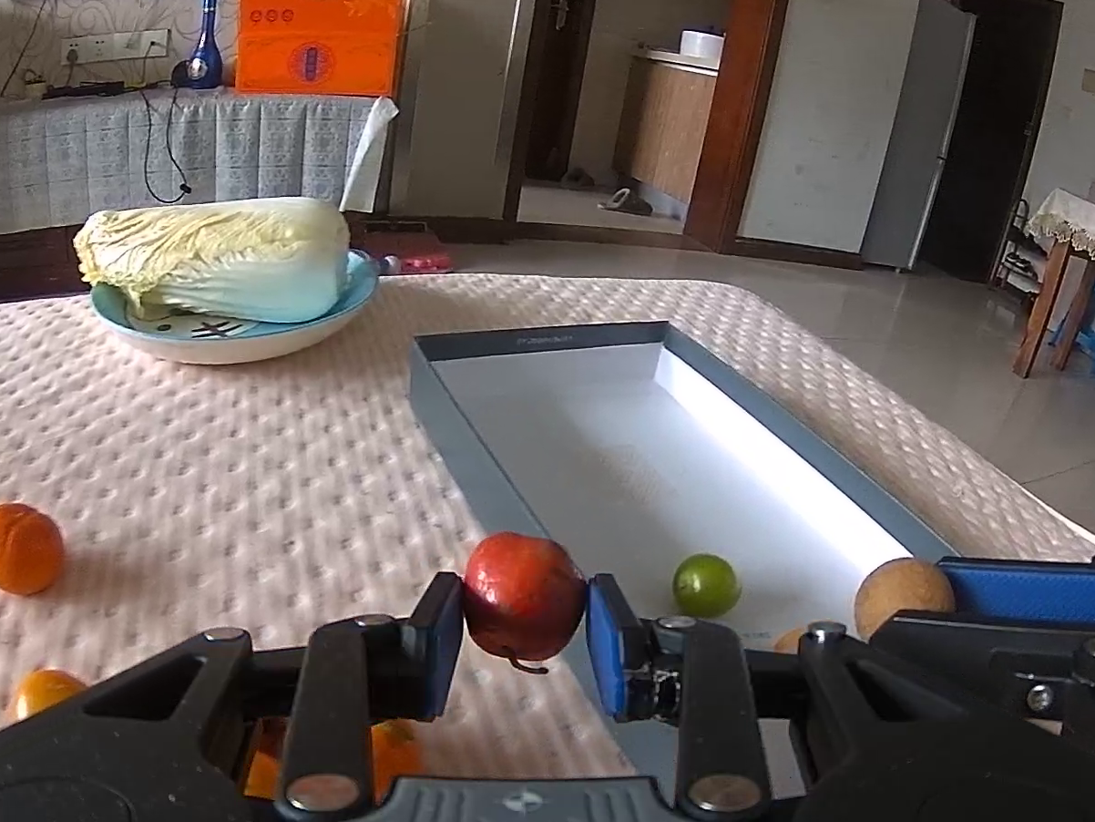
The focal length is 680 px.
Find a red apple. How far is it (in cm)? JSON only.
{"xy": [525, 608], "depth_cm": 14.6}
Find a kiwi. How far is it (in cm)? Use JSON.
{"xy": [903, 596], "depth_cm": 12.4}
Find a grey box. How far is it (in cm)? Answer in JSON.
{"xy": [491, 489], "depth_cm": 28.0}
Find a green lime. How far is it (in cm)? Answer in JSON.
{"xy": [704, 585], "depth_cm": 25.6}
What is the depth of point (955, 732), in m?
0.061
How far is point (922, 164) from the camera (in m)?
2.877
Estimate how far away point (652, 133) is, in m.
3.230
